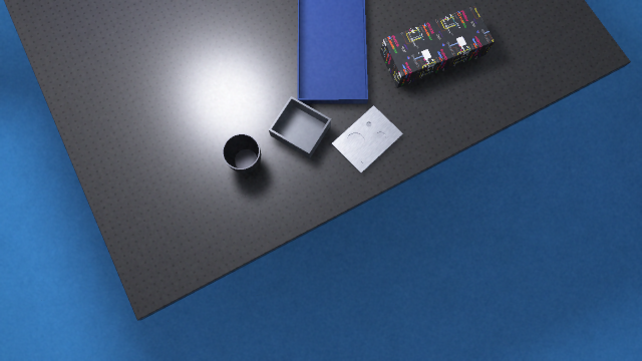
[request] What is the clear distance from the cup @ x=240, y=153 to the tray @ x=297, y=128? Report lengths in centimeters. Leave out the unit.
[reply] 4.1
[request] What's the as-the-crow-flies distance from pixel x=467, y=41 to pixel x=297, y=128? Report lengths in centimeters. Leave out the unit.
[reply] 43.9
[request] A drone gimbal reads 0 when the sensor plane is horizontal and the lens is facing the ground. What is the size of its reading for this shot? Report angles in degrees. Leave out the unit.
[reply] 14
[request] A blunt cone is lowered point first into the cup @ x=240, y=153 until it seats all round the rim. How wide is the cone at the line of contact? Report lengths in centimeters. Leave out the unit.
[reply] 7.6
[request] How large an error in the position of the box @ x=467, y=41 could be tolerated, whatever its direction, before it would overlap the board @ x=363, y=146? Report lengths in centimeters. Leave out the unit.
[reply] 7.4
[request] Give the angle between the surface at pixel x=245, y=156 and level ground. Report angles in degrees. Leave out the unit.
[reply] 0
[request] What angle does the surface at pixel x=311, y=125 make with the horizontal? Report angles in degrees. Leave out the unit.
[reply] 0
